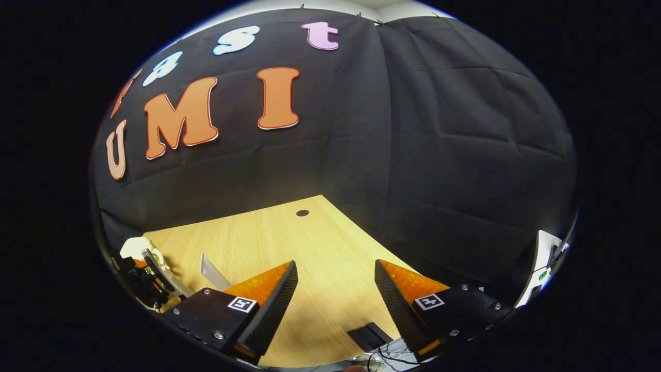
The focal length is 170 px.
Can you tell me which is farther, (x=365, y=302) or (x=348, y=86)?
(x=348, y=86)

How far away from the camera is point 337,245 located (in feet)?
1.476

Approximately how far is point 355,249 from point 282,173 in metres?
0.451

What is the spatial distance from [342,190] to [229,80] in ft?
2.548

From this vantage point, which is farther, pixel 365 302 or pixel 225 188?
pixel 225 188

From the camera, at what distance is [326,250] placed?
43.2cm

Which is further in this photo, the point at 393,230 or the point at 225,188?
the point at 393,230

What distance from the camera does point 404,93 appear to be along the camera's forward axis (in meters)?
0.508

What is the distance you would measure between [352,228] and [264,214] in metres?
0.367

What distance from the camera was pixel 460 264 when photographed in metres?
0.500

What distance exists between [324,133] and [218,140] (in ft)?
1.461

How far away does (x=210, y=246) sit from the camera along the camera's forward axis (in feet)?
1.428

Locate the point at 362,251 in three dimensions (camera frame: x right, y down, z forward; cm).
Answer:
(8.6, 18.6, 41.6)

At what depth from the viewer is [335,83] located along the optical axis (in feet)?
1.972

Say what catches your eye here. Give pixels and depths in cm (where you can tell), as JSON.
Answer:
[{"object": "table", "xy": [309, 243], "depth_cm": 46.9}, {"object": "white tube", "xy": [213, 274], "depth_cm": 19.1}, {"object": "pale yellow case", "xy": [135, 247]}, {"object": "black box", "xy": [368, 335]}]

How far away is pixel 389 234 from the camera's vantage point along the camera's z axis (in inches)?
31.58

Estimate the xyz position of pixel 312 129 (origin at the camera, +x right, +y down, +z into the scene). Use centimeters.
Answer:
(-8.0, -29.0, 65.1)

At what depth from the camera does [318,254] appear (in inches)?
16.45
